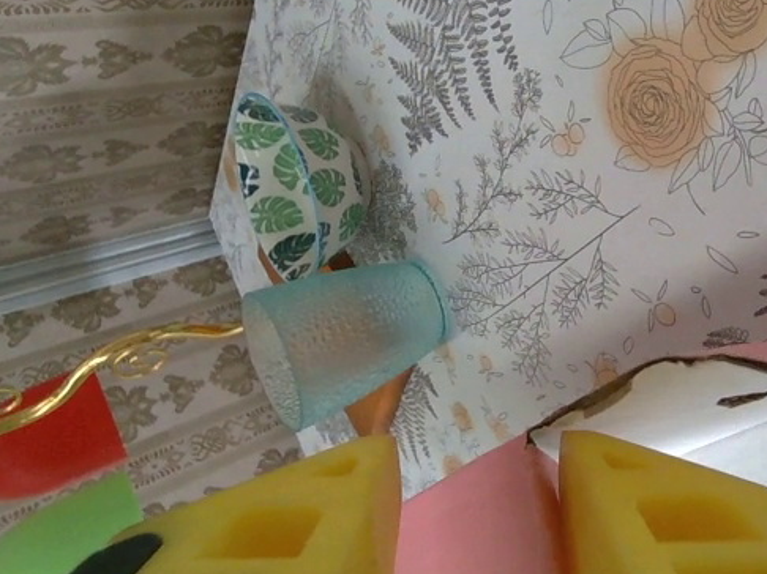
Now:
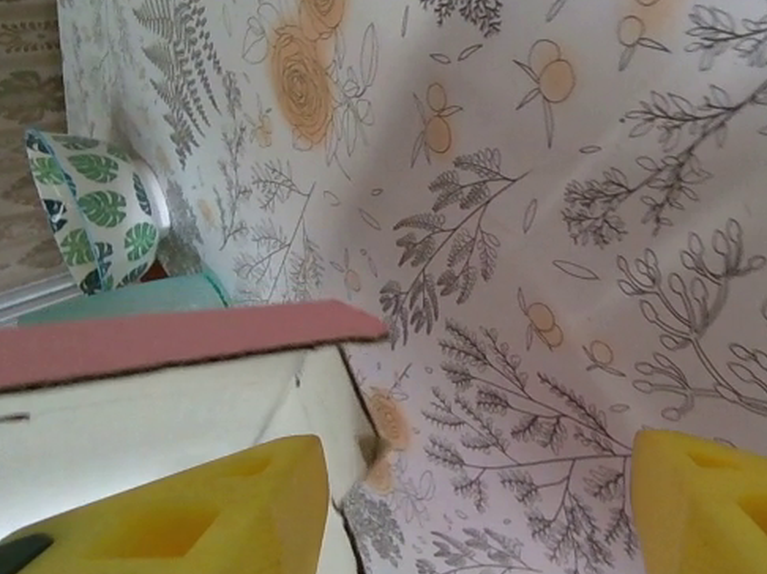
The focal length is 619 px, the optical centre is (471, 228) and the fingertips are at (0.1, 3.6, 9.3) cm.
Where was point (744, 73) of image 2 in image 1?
out of view
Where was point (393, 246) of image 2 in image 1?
[753, 294]
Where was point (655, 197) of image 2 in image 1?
out of view
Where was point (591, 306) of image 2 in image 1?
out of view
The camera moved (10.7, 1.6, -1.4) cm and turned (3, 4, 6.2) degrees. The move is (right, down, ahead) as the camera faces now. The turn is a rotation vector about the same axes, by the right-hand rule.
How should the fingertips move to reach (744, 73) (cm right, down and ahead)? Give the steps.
In image 1: out of view, so can't triangulate
Estimated depth ≈ 11.3 cm
Right of the camera = (x − centre x) × depth ÷ focal length = (744 − 471) × 11.3 ÷ 619 = 5.0 cm
Down from the camera = (y − centre y) × depth ÷ focal length = (73 − 228) × 11.3 ÷ 619 = -2.8 cm
From the fingertips = (right, down, depth) − fingertips = (5.0, -2.8, 11.3) − (0.1, 3.6, 9.3) = (4.9, -6.4, 2.0) cm
Between the fingers? no
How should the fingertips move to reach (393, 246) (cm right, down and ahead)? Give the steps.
In image 1: (753, 294)
Lens distortion: small
With the camera's turn undone = (753, 294) rotated by (-3, -4, -6.2) degrees = (711, 297)
Parallax in x = 711 − 393 = 318 px
Pixels from centre = 711 − 471 = 240 px
Depth = (focal length × move right − pixels from centre × move ahead) ÷ parallax = (619 × 10.7 − 240 × (-1.4)) ÷ 318 = (6623.3 − (-336)) ÷ 318 = 6959.3 ÷ 318 = 21.9 cm
Right of the camera = (x − centre x) × depth ÷ focal length = (393 − 471) × 21.9 ÷ 619 = -2.8 cm
Down from the camera = (y − centre y) × depth ÷ focal length = (246 − 228) × 21.9 ÷ 619 = 0.6 cm
From the fingertips = (right, down, depth) − fingertips = (-2.8, 0.6, 21.9) − (0.1, 3.6, 9.3) = (-2.9, -3.0, 12.6) cm
Between the fingers? no
